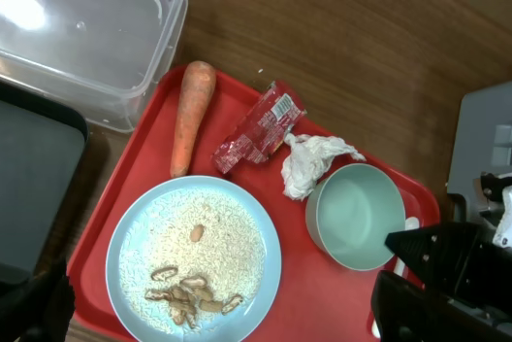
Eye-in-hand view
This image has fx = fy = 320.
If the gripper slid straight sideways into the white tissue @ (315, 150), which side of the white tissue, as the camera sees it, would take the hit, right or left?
left
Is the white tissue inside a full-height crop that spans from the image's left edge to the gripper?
no
